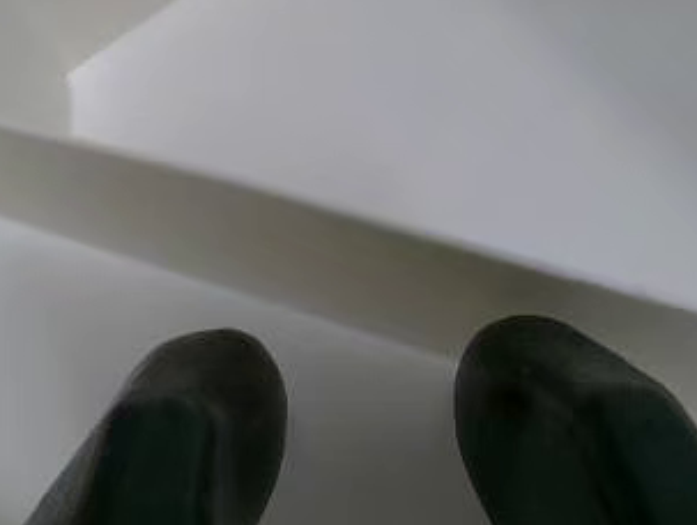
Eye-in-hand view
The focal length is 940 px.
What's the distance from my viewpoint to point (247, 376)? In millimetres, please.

86 mm from the camera.

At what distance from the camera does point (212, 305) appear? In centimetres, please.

13 cm from the camera.

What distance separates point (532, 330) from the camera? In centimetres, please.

9 cm, roughly.

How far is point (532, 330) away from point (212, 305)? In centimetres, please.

roughly 6 cm

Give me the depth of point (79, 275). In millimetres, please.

Estimated at 144 mm.

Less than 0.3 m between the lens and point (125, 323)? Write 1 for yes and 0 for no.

1

